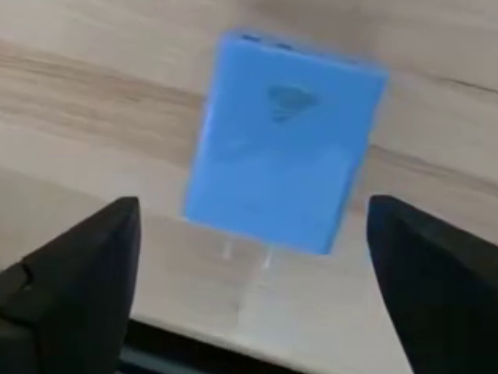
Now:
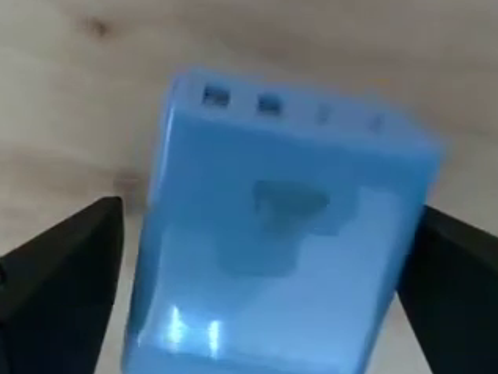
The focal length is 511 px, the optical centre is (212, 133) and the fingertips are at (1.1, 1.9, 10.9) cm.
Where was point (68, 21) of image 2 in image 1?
out of view
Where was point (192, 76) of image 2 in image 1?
[228, 26]
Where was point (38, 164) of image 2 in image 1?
[116, 79]
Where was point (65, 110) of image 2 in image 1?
[134, 43]
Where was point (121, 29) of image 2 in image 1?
out of view
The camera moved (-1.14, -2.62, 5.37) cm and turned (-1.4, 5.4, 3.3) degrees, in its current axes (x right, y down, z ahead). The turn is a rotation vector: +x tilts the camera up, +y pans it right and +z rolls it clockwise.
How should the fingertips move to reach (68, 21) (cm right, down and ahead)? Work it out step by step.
In image 1: out of view, so can't triangulate
Depth by eye ≈ 9.9 cm
Right of the camera = (x − centre x) × depth ÷ focal length = (68 − 212) × 9.9 ÷ 511 = -2.8 cm
Down from the camera = (y − centre y) × depth ÷ focal length = (21 − 133) × 9.9 ÷ 511 = -2.2 cm
Offset = (right, down, depth) − fingertips = (-2.8, -2.2, 9.9) − (1.1, 1.9, 10.9) = (-3.9, -4.1, -1.0) cm
If I closed now, would that point be between the fingertips? no
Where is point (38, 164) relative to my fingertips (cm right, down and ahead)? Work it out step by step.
In image 1: (116, 79)
Lens distortion: small
Without the rotation = (116, 79) rotated by (1.4, -5.4, -3.3) degrees = (61, 72)
Disparity in y = 72 − 164 = -92 px
Pixels from centre = 72 − 133 = -61 px
Depth = (focal length × move down − pixels from centre × move ahead) ÷ disparity = (511 × (-2.62) − (-61) × 5.37) ÷ (-92) = (-1338.82 − (-327.57)) ÷ (-92) = -1011.25 ÷ (-92) = 11.0 cm
Right of the camera = (x − centre x) × depth ÷ focal length = (38 − 212) × 11.0 ÷ 511 = -3.7 cm
Down from the camera = (y − centre y) × depth ÷ focal length = (164 − 133) × 11.0 ÷ 511 = 0.7 cm
Offset = (right, down, depth) − fingertips = (-3.7, 0.7, 11.0) − (1.1, 1.9, 10.9) = (-4.8, -1.2, 0.1) cm
If I closed now, would that point be between the fingertips? maybe
